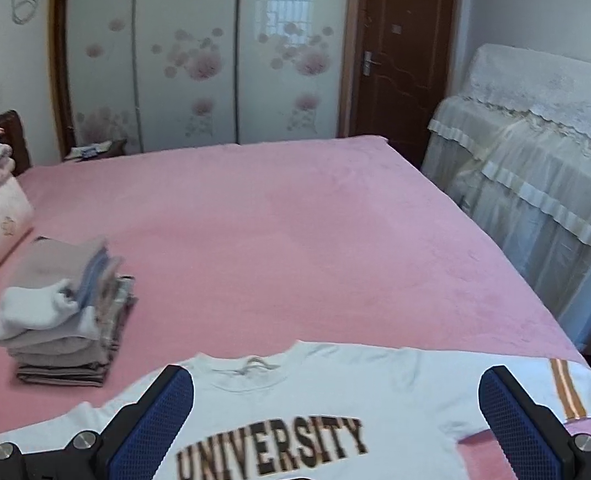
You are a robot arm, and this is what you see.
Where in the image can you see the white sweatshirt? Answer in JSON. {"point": [313, 456]}
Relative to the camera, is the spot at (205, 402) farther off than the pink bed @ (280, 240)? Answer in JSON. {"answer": false}
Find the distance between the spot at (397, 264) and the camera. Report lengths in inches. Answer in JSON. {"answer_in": 29.5}
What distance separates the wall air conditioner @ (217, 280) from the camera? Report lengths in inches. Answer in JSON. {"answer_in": null}
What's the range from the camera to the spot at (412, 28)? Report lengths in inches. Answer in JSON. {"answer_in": 95.4}
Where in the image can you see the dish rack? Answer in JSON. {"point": null}
